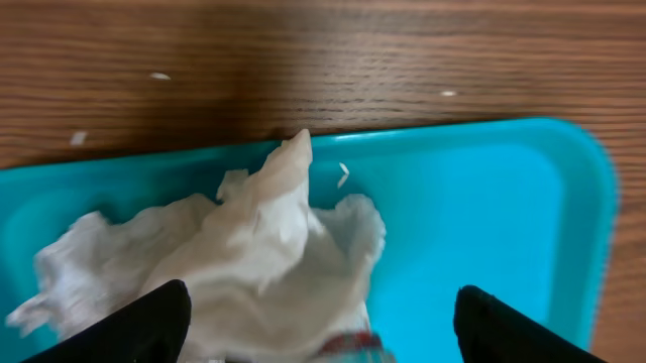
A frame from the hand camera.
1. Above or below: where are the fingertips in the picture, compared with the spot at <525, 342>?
The fingertips appear above the spot at <525, 342> in the picture.
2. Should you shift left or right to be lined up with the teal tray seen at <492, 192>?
Right, no doubt.
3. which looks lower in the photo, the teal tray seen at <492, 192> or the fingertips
In the photo, the fingertips appear lower than the teal tray seen at <492, 192>.
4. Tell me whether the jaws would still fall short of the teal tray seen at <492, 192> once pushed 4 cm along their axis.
yep
